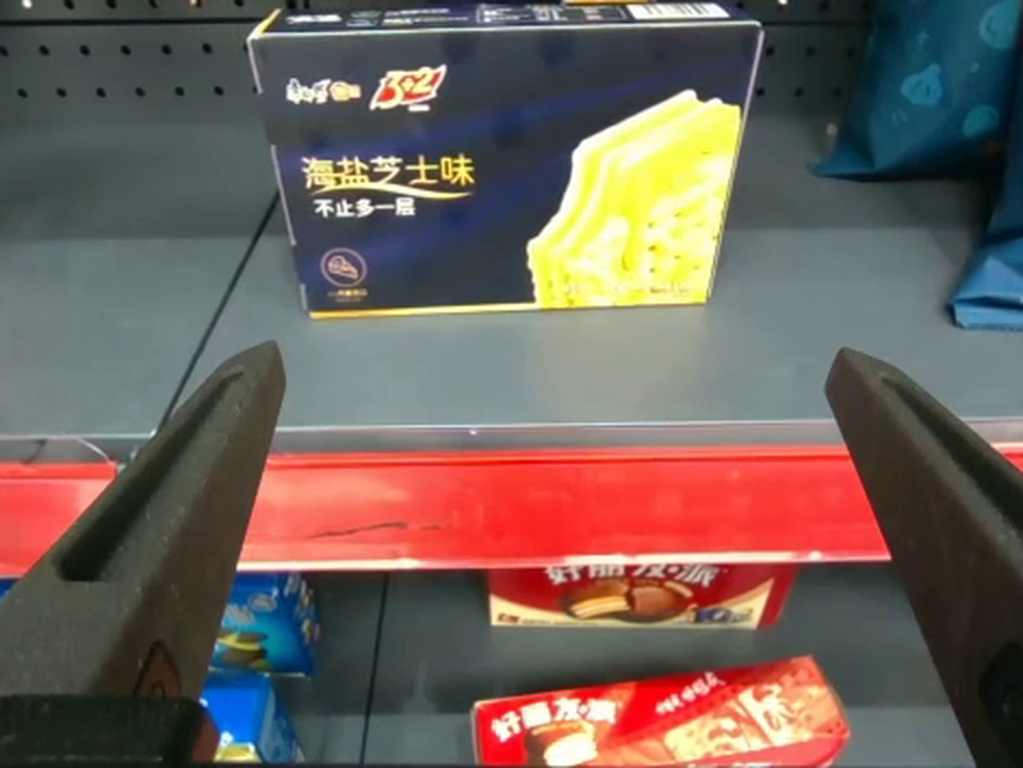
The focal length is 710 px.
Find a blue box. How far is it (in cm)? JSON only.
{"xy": [512, 161], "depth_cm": 28.3}
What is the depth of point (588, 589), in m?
0.66
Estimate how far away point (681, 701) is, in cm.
52.0
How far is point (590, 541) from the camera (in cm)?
26.5
